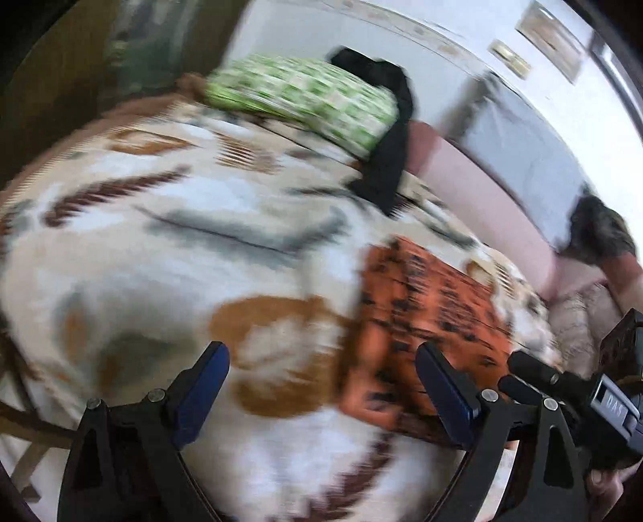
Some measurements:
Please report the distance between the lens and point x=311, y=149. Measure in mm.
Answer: 488
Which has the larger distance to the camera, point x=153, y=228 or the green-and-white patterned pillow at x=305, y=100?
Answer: green-and-white patterned pillow at x=305, y=100
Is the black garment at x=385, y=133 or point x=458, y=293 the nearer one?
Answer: point x=458, y=293
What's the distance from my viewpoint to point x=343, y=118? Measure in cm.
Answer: 44.8
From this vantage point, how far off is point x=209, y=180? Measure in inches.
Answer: 11.6
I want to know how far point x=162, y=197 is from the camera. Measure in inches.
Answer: 9.3
